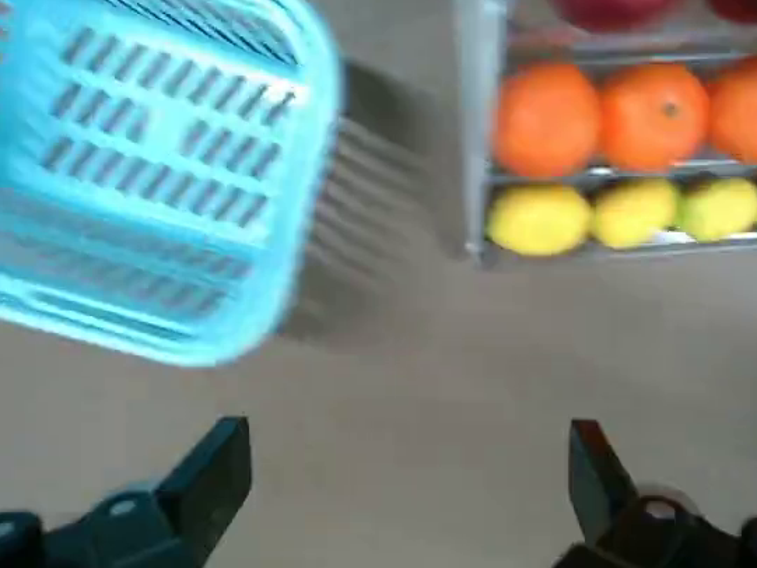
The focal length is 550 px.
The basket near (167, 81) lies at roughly 466mm from the camera.
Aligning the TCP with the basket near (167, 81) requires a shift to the left.
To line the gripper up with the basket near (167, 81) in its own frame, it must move 156mm up.
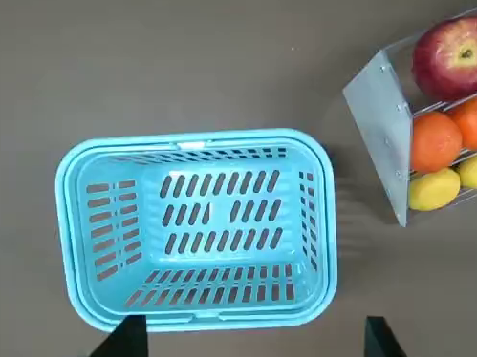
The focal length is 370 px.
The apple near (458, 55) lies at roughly 336mm from the camera.
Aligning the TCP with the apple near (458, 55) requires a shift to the right.
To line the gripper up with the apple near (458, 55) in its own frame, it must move 160mm up.
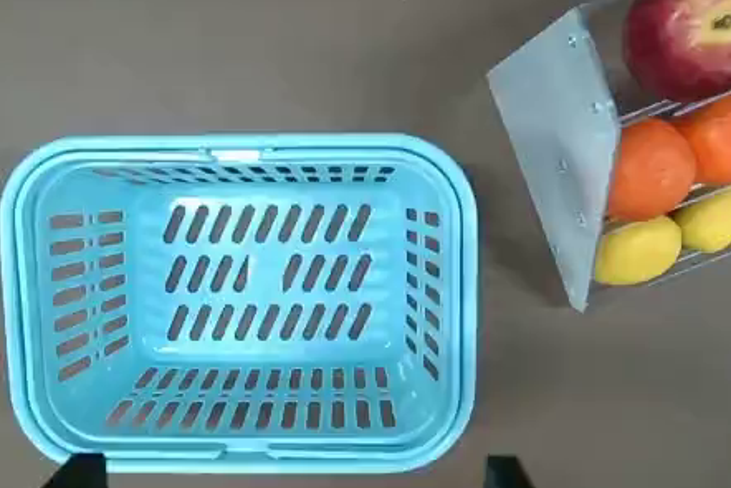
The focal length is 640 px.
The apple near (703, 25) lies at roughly 341mm from the camera.
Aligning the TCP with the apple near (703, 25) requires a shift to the right.
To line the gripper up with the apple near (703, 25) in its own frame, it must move 150mm up.
